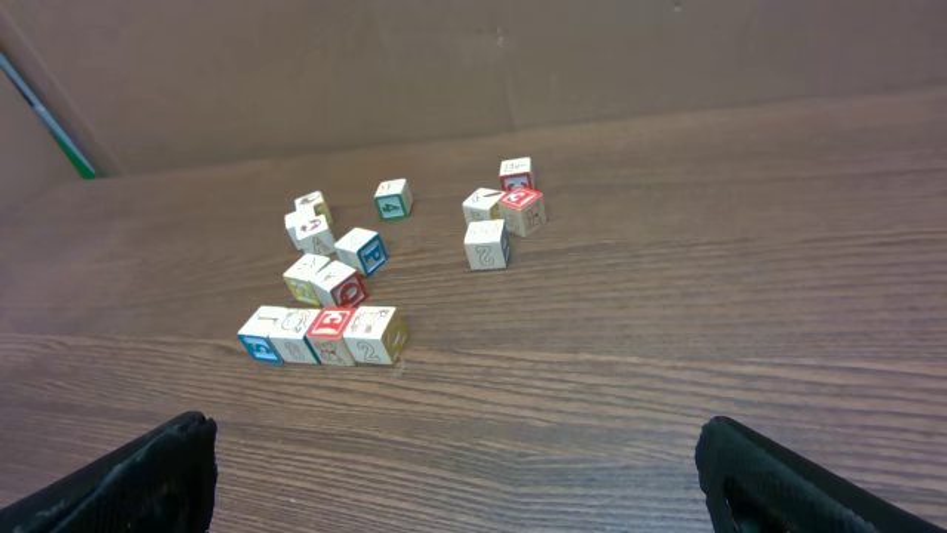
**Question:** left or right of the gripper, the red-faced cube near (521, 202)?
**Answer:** Pretty sure it's right.

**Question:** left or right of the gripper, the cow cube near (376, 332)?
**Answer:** Pretty sure it's left.

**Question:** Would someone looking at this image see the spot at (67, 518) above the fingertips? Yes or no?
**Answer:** No.

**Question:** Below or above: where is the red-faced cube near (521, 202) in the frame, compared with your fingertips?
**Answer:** In the frame, the red-faced cube near (521, 202) is above the fingertips.

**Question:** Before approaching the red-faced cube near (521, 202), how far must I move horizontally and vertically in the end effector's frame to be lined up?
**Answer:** The gripper should go 4.3 centimetres right and 5.2 centimetres down.

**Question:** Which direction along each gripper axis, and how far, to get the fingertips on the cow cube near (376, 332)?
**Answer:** Using the gripper's own axes, the move from the fingertips to the cow cube near (376, 332) is 6.4 centimetres left, 10.5 centimetres down and 20.3 centimetres forward.

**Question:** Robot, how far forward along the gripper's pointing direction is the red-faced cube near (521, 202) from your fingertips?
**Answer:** 32.8 centimetres.

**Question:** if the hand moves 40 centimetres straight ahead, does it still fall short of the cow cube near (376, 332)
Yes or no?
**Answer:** no

